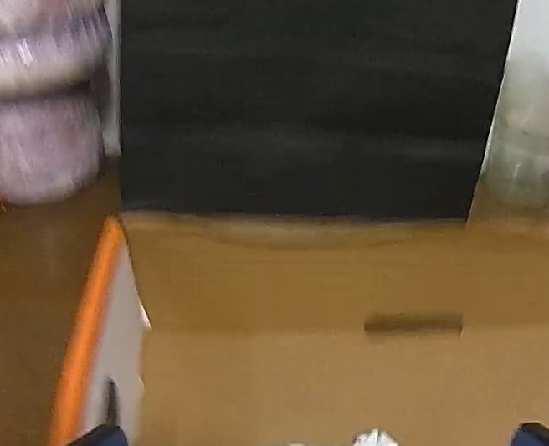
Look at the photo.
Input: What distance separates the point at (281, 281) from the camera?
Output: It's 33.3 cm away.
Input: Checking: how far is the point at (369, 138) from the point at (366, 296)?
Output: About 13.2 cm.
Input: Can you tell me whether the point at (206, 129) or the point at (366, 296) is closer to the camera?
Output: The point at (366, 296), I think.
